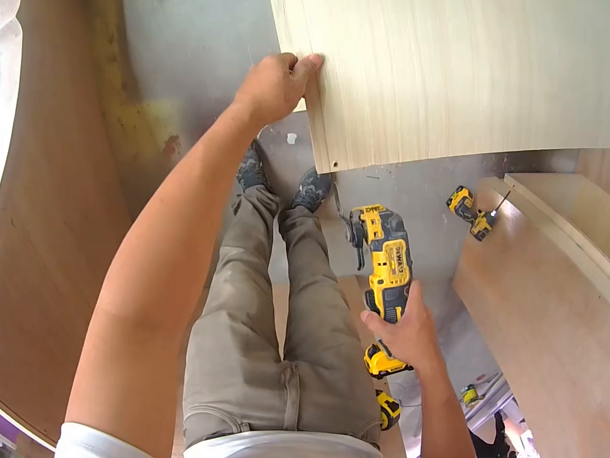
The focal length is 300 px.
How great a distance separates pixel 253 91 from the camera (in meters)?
0.287

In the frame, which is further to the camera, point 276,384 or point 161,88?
point 161,88

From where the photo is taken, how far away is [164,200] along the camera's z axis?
22.4 centimetres

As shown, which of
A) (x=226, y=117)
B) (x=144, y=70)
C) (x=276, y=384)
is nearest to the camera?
(x=226, y=117)

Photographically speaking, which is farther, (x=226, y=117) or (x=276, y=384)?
(x=276, y=384)

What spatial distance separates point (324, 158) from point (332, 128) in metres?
0.045

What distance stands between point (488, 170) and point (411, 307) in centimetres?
98.7

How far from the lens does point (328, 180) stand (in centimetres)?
102.8

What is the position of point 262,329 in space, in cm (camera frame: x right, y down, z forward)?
(-8.0, 19.2, 53.5)

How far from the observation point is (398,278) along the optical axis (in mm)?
415

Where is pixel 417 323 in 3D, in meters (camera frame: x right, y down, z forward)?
(0.165, 0.134, 0.389)

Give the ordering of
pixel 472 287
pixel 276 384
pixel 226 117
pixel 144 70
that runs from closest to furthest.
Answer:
pixel 226 117 < pixel 276 384 < pixel 144 70 < pixel 472 287

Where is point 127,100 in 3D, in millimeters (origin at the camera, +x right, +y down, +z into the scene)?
(-601, -449, 811)

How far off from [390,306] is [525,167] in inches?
50.15

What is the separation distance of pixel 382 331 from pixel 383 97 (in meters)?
0.335

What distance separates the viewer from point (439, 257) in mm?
1283

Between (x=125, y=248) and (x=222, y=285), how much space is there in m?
0.411

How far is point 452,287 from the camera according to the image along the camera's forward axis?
4.655 ft

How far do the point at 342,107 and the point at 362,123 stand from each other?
38 millimetres

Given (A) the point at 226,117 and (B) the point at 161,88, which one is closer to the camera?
(A) the point at 226,117

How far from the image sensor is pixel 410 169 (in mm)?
1058

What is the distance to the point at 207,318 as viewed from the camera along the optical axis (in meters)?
0.510

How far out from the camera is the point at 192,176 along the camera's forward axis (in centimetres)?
23.8
